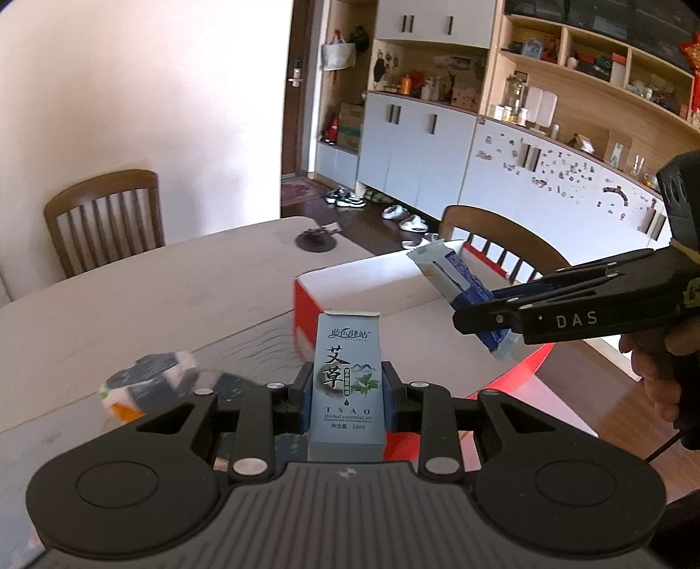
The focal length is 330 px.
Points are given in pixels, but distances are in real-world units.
need distance point x=301, y=189 to point x=117, y=380 Answer: 109.9 in
From the camera, how far is point x=439, y=175? Answer: 80.1 in
Pick the nearer of the light blue herbal oil carton and point x=69, y=344. Answer: the light blue herbal oil carton
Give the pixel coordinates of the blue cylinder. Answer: The camera can't see the blue cylinder from here.
